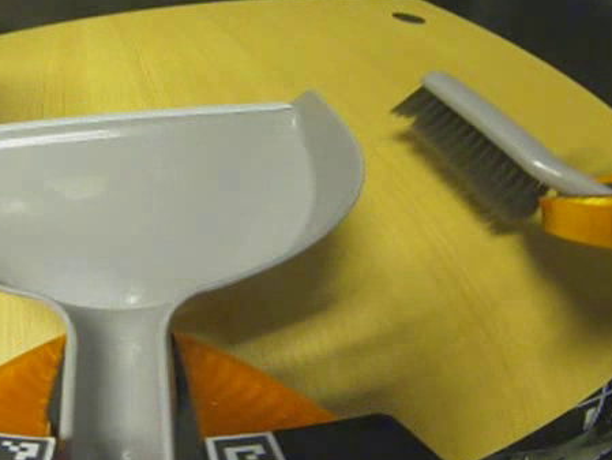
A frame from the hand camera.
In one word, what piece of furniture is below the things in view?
table
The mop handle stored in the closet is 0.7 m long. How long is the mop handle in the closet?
0.7 m
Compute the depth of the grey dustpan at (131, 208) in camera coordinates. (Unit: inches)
6.7 inches
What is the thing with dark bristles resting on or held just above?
a wooden table
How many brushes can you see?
one
